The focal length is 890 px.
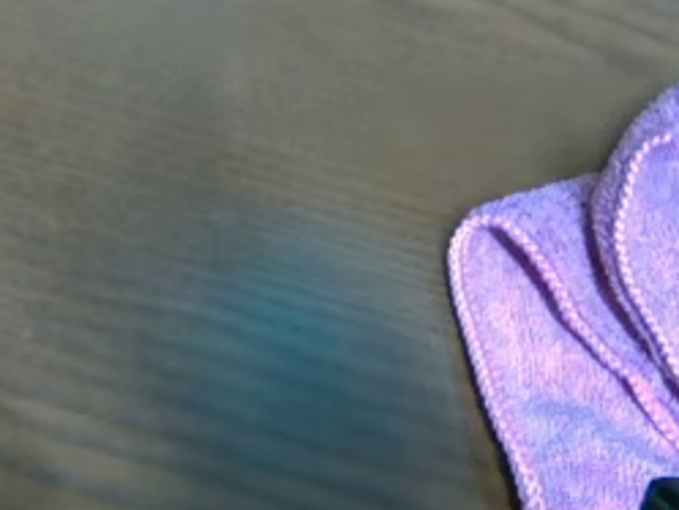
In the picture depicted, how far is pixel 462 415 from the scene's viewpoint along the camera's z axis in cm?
23.1

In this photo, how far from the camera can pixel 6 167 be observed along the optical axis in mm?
223

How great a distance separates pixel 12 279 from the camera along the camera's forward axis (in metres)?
0.21

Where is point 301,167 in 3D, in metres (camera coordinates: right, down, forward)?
(-0.012, -0.025, 0.254)

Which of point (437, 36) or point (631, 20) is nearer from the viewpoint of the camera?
point (437, 36)

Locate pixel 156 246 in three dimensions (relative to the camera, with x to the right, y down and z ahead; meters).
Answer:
(-0.048, -0.002, 0.226)

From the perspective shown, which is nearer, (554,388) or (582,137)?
(554,388)

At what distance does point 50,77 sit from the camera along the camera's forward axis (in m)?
0.24

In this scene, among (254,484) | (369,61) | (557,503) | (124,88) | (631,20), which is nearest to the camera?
(254,484)

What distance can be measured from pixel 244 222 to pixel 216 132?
0.100ft

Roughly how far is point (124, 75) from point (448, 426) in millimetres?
132

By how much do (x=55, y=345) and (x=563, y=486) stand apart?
0.416 ft

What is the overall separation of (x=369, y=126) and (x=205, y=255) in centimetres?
7.1

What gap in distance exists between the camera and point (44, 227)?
0.22m

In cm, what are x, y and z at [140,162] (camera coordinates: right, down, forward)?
(-5.5, -2.5, 23.8)

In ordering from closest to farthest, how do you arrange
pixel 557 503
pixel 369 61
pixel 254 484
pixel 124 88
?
pixel 254 484 < pixel 557 503 < pixel 124 88 < pixel 369 61

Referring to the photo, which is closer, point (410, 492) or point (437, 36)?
point (410, 492)

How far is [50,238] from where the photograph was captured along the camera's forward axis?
21.8cm

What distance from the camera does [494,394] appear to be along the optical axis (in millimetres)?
234

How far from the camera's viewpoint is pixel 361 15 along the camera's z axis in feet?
0.97

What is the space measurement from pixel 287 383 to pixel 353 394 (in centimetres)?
1.7

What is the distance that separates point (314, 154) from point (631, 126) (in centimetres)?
11.3

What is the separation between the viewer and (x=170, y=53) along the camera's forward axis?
26.0cm
